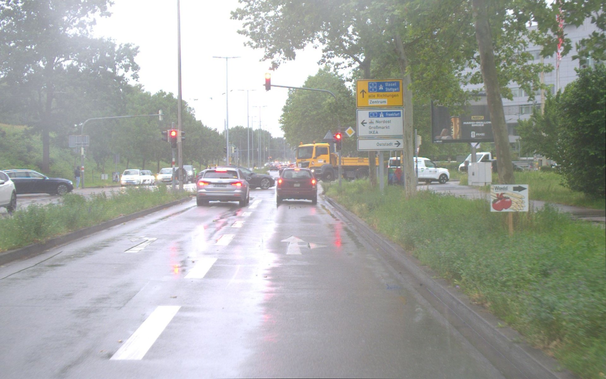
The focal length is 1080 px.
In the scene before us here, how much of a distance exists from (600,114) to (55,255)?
21065mm

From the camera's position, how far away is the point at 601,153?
112ft

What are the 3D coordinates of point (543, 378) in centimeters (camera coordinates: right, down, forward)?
(171, 135, 762)

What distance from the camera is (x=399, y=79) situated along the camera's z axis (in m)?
44.5

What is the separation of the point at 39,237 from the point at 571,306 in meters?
12.2

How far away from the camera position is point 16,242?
1735 centimetres

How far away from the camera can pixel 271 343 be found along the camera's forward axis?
9.34 meters

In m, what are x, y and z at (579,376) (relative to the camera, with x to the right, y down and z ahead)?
(1.81, 1.23, 7.02)

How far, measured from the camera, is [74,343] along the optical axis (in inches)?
364

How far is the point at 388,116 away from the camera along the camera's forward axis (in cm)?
4459

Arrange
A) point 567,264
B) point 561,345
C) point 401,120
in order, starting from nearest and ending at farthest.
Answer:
point 561,345, point 567,264, point 401,120

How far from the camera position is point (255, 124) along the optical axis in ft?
147

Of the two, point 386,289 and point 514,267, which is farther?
point 386,289

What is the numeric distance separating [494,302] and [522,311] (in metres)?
1.72

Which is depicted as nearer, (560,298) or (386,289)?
(560,298)

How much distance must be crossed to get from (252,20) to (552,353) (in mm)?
39506

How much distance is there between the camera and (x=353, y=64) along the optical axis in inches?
1756

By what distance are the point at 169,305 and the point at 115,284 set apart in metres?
2.13

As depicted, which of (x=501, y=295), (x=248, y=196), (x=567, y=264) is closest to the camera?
(x=501, y=295)

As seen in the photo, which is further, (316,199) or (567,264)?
(316,199)

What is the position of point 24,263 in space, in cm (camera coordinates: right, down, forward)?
(-426, 120, 1669)

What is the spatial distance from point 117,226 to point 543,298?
61.0ft

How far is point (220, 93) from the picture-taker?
44484 mm
